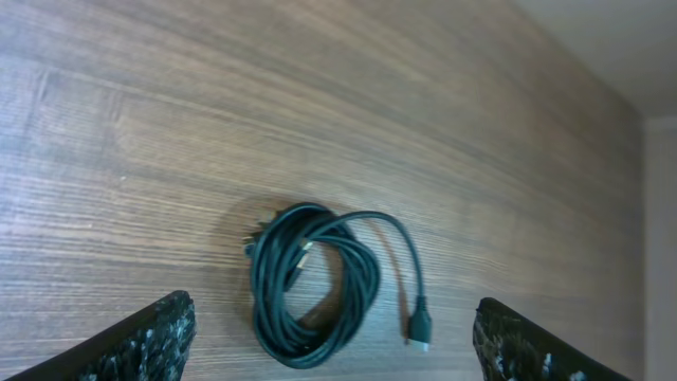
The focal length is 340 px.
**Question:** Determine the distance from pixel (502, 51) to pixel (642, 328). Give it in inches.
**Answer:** Best guess: 24.0 in.

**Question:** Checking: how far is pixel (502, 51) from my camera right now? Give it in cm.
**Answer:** The depth is 44.9 cm.

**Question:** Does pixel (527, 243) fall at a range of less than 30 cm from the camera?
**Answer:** nope

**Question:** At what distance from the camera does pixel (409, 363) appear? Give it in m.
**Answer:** About 0.330 m.

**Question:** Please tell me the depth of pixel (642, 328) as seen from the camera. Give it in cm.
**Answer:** About 64.9 cm.

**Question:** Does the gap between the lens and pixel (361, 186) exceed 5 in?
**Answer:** yep

